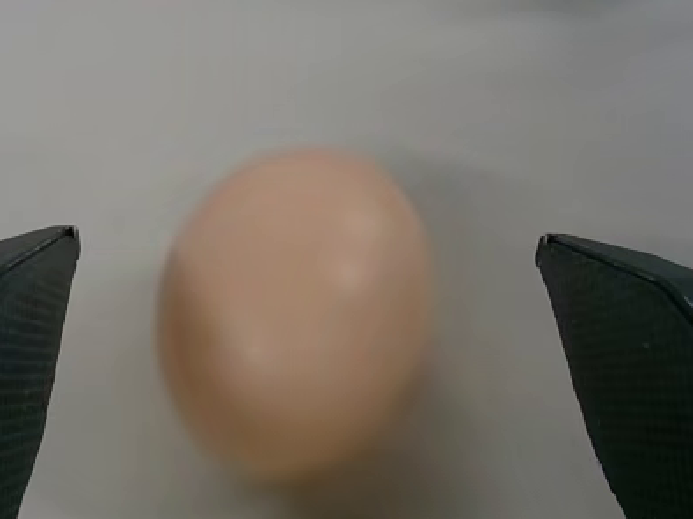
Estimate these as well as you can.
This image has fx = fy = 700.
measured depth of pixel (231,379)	9.5 centimeters
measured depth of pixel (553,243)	10.0 centimeters
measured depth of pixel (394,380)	9.9 centimeters
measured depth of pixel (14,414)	7.3 centimeters
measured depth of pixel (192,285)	10.1 centimeters
